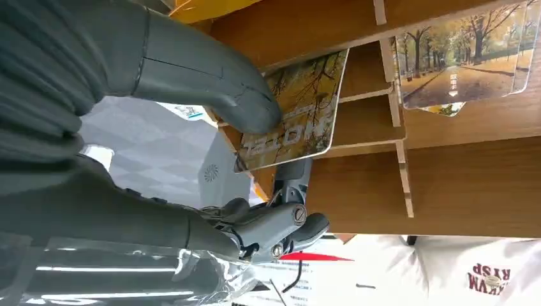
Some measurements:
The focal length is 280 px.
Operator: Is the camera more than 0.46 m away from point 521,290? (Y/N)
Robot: Y
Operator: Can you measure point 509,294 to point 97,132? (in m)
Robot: 2.77 m
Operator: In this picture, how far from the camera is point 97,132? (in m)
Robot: 2.40 m
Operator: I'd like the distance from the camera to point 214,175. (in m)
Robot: 1.38 m
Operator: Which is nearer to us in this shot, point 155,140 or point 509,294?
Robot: point 509,294
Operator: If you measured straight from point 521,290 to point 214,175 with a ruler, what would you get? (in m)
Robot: 1.16 m
